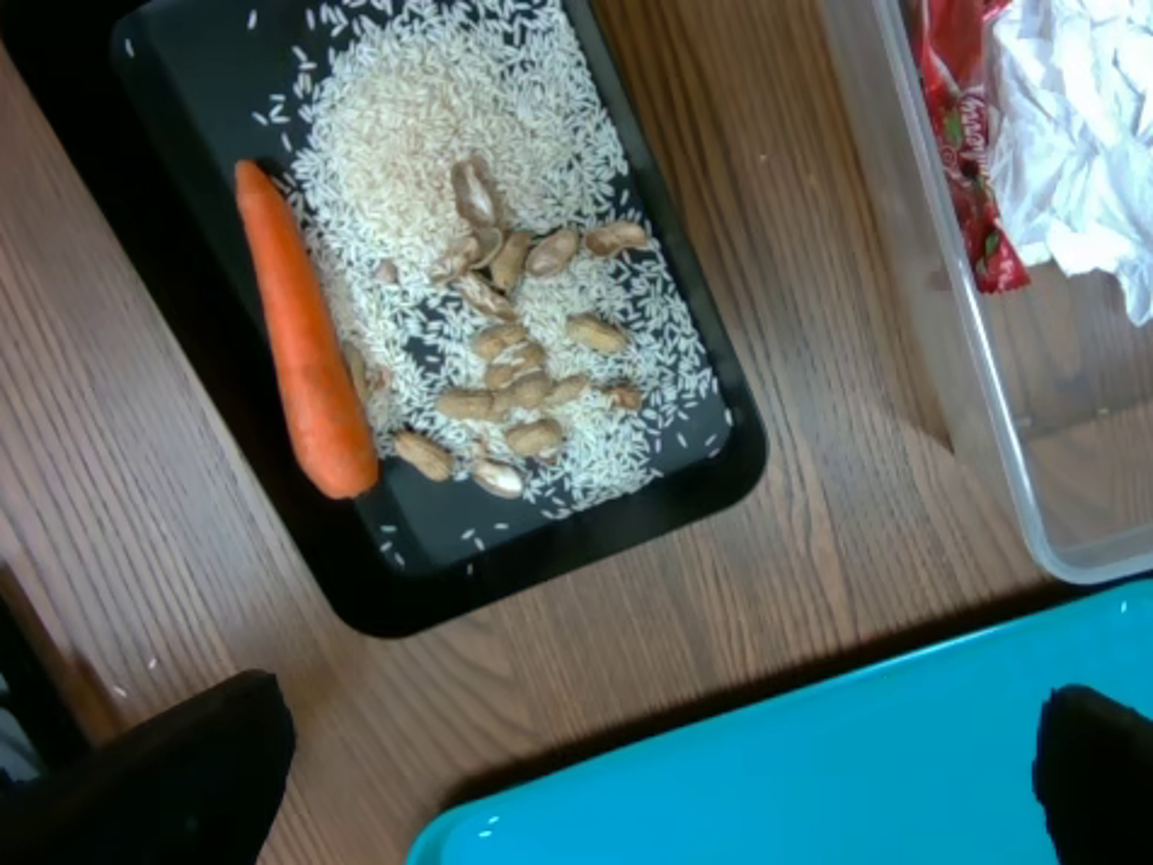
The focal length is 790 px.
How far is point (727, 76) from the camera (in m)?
0.305
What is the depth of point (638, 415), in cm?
33.4
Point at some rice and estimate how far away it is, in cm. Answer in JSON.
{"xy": [456, 83], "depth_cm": 29.6}
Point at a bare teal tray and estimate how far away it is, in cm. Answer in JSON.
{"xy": [861, 774], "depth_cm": 38.4}
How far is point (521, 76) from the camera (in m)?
0.297
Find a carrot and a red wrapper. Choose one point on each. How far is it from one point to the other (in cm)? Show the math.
Carrot: at (328, 422), depth ≈ 30.8 cm
Red wrapper: at (958, 110), depth ≈ 27.1 cm
Gap across the image ≈ 25.7 cm
Depth gap = 30.8 - 27.1 = 3.7 cm
Straight-line distance = sqrt(gap across the image^2 + depth gap^2) = sqrt(25.7^2 + 3.7^2) = 26.0 cm
